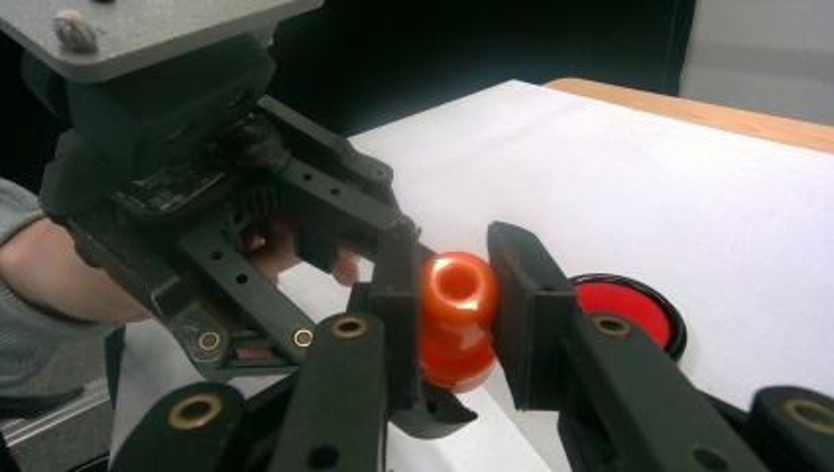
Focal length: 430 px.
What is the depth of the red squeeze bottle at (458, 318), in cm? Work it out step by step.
Real size: about 3.1 cm
Opposite edges: (454, 392), (463, 252)
Size in pixels = sqrt((463 - 454)^2 + (392 - 252)^2) = 140 px
Depth = focal length * real size / size in pixels = 430 * 3.1 / 140 = 9.5 cm
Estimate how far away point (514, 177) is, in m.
0.370
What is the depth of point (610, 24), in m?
1.053
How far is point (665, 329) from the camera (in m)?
0.200
